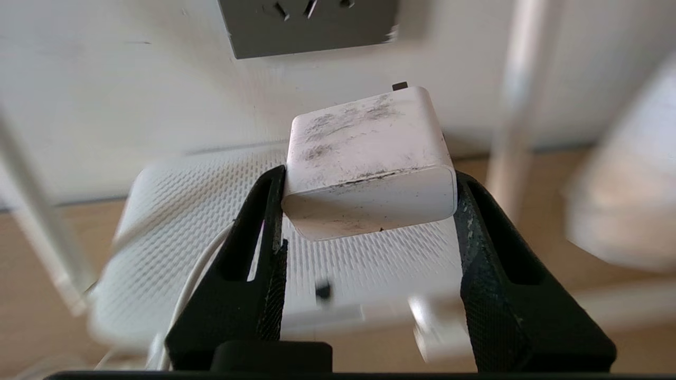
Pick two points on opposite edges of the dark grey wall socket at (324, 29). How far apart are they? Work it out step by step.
Physical size ≈ 9.0 cm
Edge pixels: (227, 29), (395, 29)
Size in pixels = 395 − 227 = 168 px
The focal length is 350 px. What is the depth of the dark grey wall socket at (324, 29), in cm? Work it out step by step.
Depth = focal length × physical size ÷ size in pixels = 350 × 9.0 ÷ 168 = 18.8 cm
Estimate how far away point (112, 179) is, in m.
0.246
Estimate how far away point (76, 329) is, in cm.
26.3
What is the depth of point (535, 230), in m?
0.265
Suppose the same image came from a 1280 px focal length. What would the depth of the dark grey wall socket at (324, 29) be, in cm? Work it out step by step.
Depth = focal length × physical size ÷ size in pixels = 1280 × 9.0 ÷ 168 = 68.6 cm
